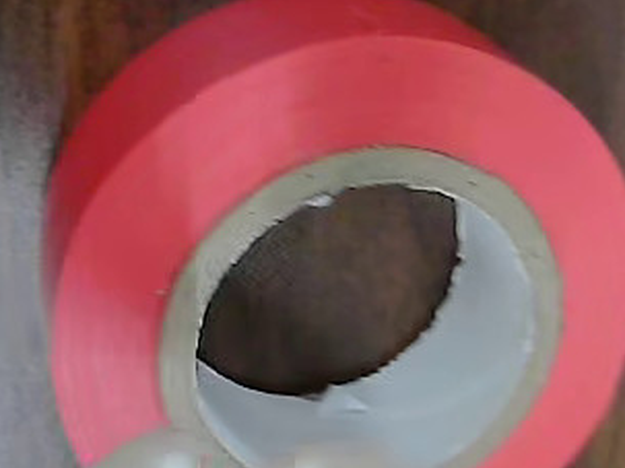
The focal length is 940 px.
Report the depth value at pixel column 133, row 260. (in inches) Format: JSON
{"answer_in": 3.6}

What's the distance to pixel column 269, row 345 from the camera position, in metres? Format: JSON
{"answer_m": 0.125}

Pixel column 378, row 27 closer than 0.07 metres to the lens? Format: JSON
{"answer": false}

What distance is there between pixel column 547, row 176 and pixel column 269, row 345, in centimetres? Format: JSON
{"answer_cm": 4.5}

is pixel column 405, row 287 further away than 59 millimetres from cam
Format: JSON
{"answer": true}

